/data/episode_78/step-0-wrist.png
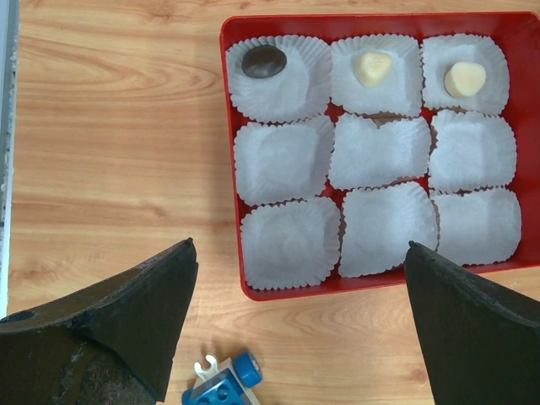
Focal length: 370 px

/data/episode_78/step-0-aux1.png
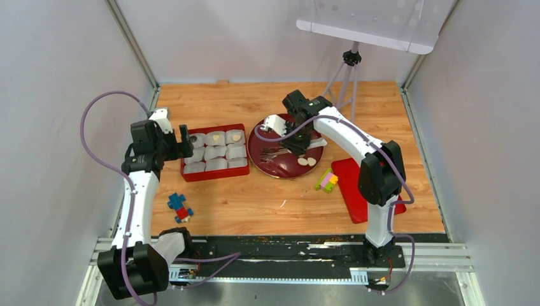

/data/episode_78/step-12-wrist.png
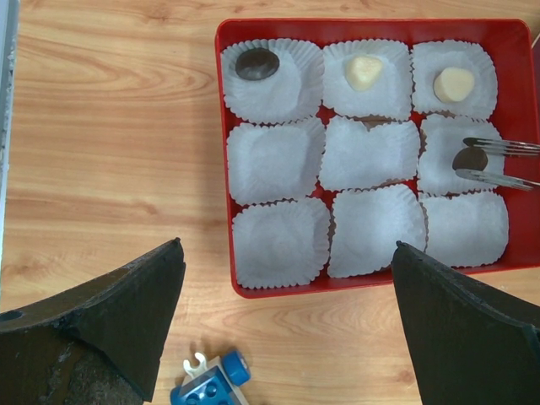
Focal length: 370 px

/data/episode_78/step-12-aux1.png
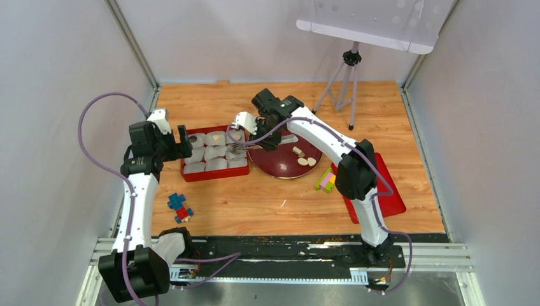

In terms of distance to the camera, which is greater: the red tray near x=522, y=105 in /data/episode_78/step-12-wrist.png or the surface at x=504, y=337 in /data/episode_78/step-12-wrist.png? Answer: The red tray near x=522, y=105 in /data/episode_78/step-12-wrist.png
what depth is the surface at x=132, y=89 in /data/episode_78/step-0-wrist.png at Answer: 31.2 cm
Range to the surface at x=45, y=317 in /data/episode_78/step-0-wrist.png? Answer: 7.7 cm
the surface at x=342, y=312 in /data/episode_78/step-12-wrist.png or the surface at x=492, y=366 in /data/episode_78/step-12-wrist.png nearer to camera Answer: The surface at x=492, y=366 in /data/episode_78/step-12-wrist.png
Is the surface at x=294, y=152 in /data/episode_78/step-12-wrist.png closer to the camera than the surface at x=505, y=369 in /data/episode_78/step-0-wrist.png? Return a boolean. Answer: False
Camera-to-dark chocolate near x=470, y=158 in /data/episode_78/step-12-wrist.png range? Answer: 30.9 cm
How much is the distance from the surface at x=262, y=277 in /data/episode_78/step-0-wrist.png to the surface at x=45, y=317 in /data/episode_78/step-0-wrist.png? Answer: 22.0 cm
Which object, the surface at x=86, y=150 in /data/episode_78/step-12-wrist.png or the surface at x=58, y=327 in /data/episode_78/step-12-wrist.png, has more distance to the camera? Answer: The surface at x=86, y=150 in /data/episode_78/step-12-wrist.png
